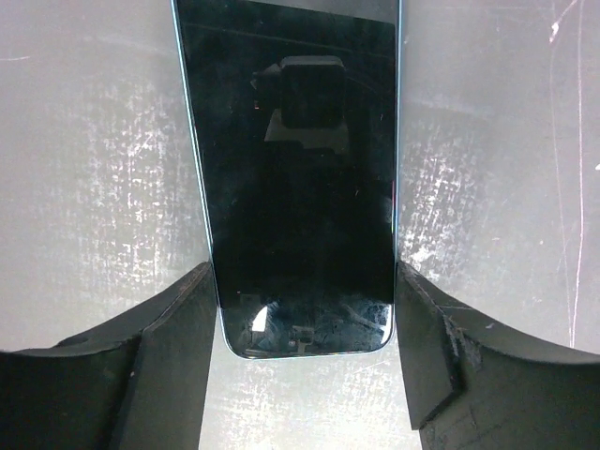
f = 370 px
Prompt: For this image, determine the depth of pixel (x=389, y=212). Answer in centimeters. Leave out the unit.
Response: 13.3

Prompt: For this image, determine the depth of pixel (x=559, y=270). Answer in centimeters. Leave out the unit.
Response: 15.1

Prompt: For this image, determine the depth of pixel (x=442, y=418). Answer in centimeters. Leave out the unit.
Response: 8.7

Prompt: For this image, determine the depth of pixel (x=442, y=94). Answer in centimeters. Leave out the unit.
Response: 12.7

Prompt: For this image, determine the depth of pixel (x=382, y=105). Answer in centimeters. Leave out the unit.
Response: 12.0

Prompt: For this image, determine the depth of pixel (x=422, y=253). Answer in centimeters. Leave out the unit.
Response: 14.8

